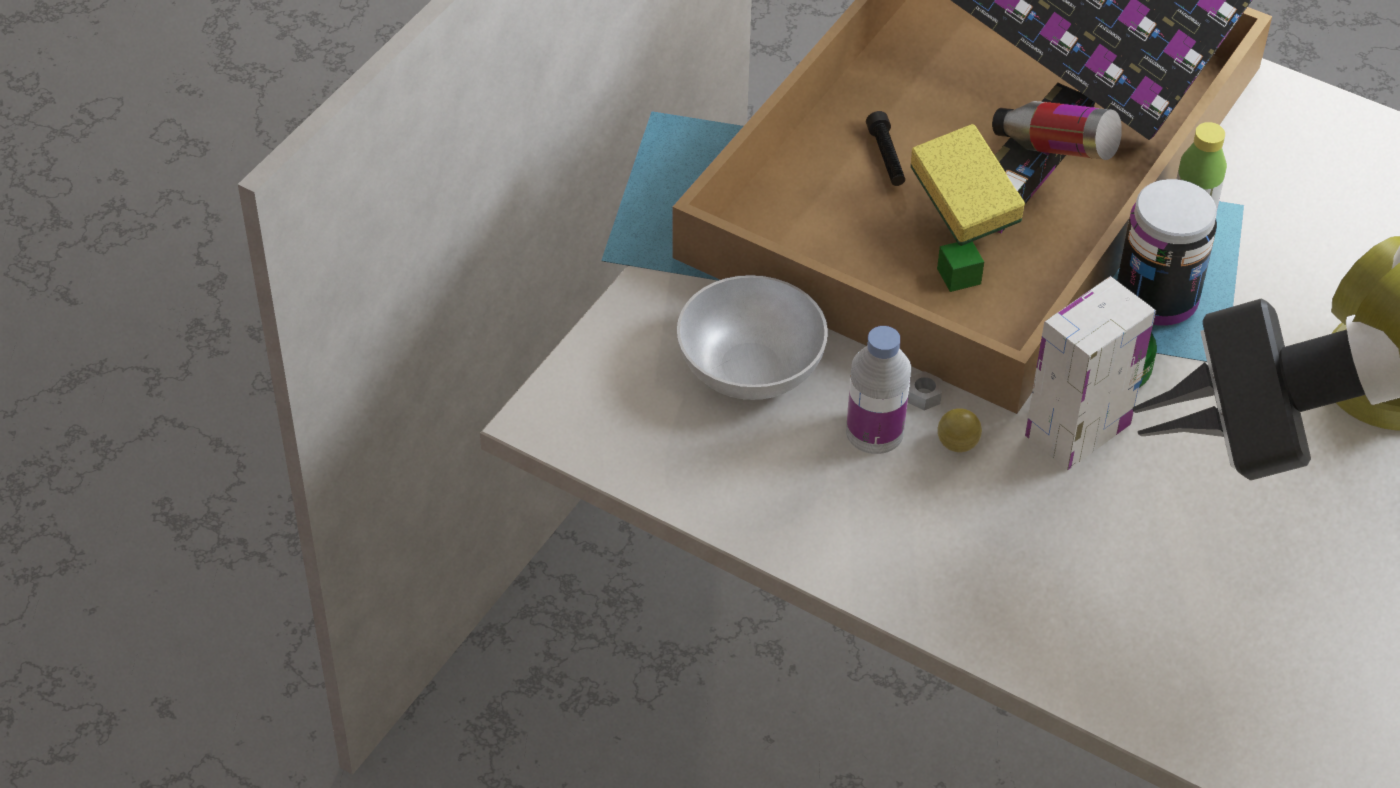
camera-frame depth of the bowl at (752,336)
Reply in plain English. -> Roughly 2.56 m from the viewpoint.
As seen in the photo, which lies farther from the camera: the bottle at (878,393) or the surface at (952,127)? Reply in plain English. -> The surface at (952,127) is further.
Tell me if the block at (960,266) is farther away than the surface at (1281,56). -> no
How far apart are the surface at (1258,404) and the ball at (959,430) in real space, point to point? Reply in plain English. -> Around 0.34 m.
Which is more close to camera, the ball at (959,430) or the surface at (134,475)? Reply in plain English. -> That would be the ball at (959,430).
